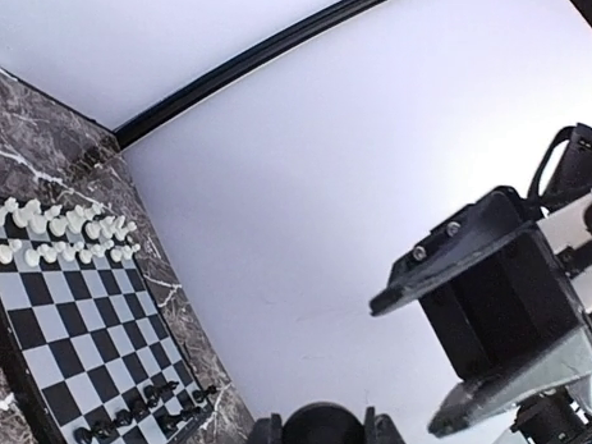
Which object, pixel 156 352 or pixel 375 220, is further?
pixel 375 220

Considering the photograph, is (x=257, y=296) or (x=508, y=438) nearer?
(x=508, y=438)

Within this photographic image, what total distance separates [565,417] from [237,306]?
0.543 meters

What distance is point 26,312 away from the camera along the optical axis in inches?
11.92

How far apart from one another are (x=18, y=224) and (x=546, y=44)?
905 mm

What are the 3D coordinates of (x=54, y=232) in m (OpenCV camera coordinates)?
(-0.240, 0.012, 0.391)

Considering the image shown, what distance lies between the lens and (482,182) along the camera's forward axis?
713 mm

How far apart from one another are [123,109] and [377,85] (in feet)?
1.528

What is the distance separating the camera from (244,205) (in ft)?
2.528

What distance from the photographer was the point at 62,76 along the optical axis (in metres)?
0.561

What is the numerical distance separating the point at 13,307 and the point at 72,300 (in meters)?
0.081

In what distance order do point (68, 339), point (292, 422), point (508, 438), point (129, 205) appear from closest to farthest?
point (292, 422)
point (68, 339)
point (508, 438)
point (129, 205)

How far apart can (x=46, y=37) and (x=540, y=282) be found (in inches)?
23.40

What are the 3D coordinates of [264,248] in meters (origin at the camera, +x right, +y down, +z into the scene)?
(-0.055, 0.046, 0.757)

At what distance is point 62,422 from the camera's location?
0.901 ft

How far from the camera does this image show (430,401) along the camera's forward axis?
684 millimetres

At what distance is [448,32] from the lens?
2.466 feet

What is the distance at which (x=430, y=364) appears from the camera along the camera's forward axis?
2.270 feet

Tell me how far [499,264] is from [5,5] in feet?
1.791

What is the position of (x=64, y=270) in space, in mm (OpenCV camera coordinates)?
(-223, 48, 382)

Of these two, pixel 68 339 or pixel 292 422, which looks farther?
pixel 68 339

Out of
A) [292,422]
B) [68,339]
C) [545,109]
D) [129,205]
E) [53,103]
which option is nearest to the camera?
[292,422]

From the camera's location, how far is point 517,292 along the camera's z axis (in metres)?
0.177
